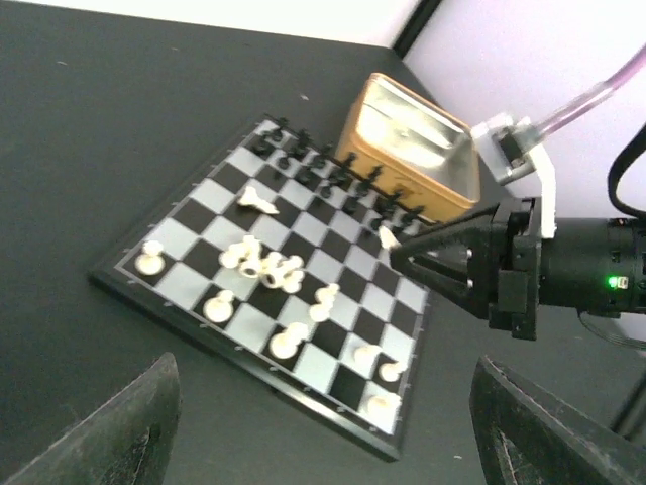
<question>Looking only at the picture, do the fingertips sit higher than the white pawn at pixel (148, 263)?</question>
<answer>no</answer>
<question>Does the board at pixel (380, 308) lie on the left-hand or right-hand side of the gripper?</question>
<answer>right</answer>
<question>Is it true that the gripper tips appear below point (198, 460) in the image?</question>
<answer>no</answer>
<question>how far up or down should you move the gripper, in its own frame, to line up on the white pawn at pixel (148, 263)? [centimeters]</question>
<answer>down: 7.3 centimeters</answer>
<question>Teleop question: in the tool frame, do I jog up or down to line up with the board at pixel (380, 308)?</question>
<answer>down</answer>
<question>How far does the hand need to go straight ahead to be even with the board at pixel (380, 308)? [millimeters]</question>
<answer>251 millimeters</answer>
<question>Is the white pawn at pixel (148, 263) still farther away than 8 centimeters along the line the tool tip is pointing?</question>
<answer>yes</answer>
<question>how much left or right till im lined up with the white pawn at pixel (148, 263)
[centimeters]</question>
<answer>left: 13.9 centimeters</answer>
